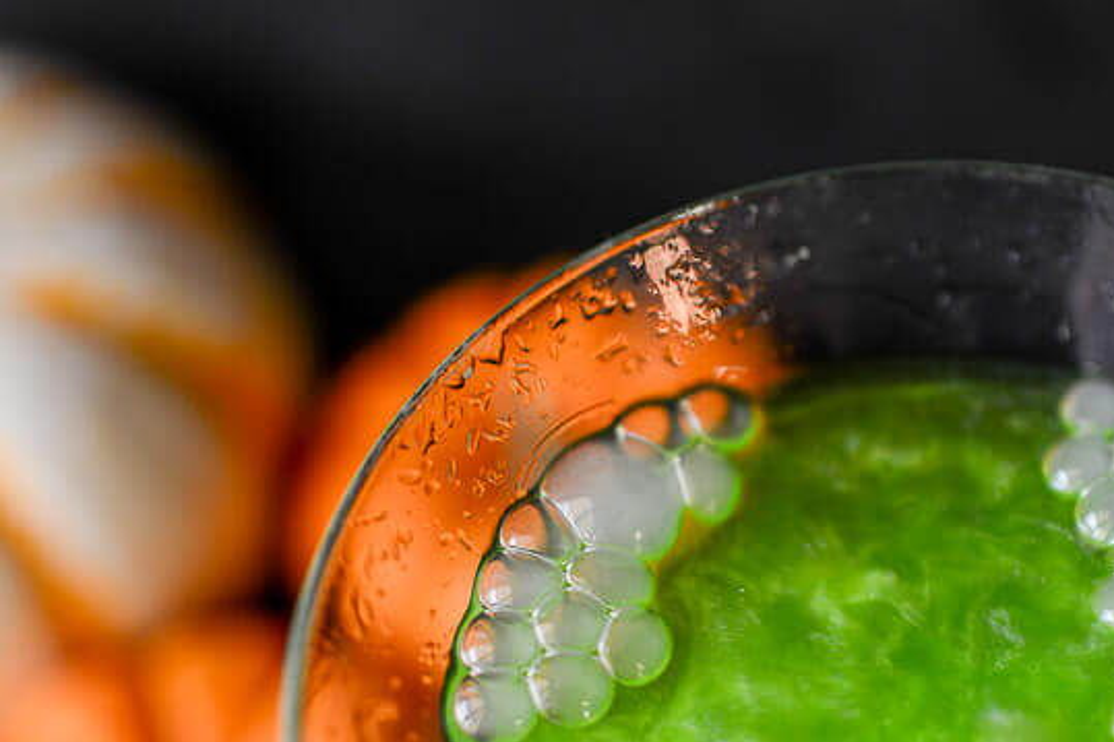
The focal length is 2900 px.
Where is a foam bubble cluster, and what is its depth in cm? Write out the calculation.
Position in the image: (594, 569)
Edges: (474, 738), (718, 387)
Size in pixels = sqrt((718 - 474)**2 + (738 - 387)**2) = 427 px
True size ~ 4.0 cm
Distance = focal length * true size / size in pixels = 2900 * 4.0 / 427 = 27.2 cm
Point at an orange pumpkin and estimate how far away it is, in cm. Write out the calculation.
Position in the image: (383, 395)
Edges: (284, 552), (552, 259)
Size in pixels = sqrt((552 - 284)**2 + (552 - 259)**2) = 397 px
True size ~ 5.0 cm
Distance = focal length * true size / size in pixels = 2900 * 5.0 / 397 = 36.5 cm
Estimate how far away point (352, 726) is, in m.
0.255
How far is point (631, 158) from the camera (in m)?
0.415
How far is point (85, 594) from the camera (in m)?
0.355
